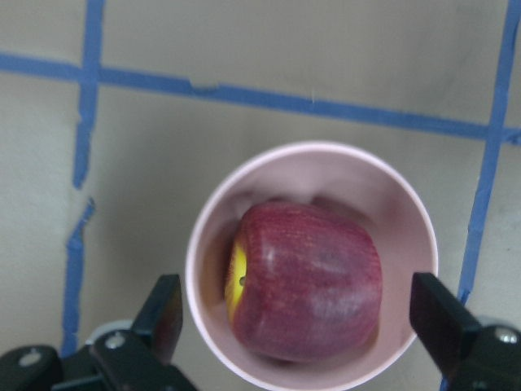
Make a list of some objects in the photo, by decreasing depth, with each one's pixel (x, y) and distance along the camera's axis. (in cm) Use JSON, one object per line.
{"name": "blue tape", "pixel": [494, 138], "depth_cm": 23.7}
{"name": "blue tape", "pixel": [238, 95], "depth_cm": 21.8}
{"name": "blue tape", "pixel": [75, 244], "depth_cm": 21.7}
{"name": "pink bowl", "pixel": [354, 182], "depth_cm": 21.3}
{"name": "blue tape", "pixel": [92, 50], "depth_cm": 20.7}
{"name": "blue tape", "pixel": [36, 67], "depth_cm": 20.5}
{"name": "red apple", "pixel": [304, 283], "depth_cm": 16.5}

